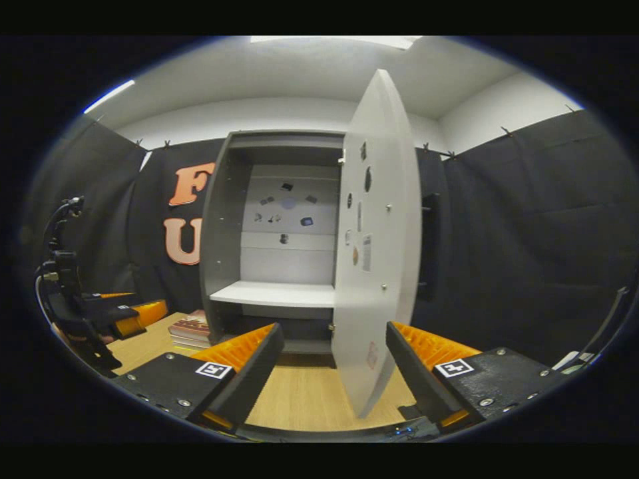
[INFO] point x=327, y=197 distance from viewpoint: 87.8 cm
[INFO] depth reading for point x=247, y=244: 84.4 cm
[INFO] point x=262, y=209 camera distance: 85.4 cm
